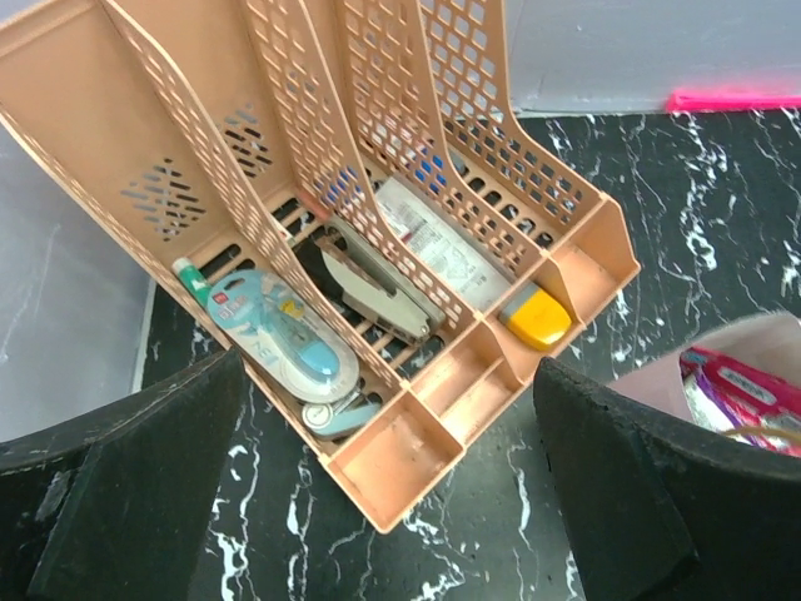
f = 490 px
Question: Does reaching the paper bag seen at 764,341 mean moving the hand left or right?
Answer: Right, I think.

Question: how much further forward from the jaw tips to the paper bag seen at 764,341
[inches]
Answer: 3.2 inches or so.

